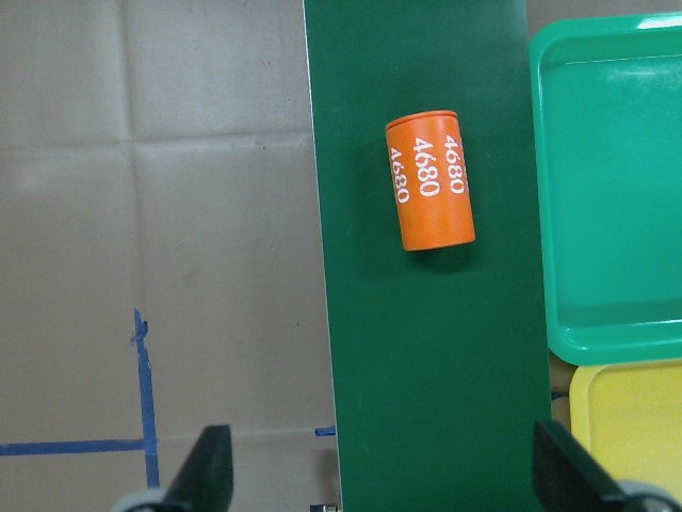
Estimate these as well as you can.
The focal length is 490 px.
Operator: For alignment with the green tray seen at <607, 74>, is a left correction of the hand required? Answer yes or no.
Robot: No
Operator: How far must the jaws travel forward to reach the level of the green tray seen at <607, 74>? Report lengths in m.
Robot: 0.256
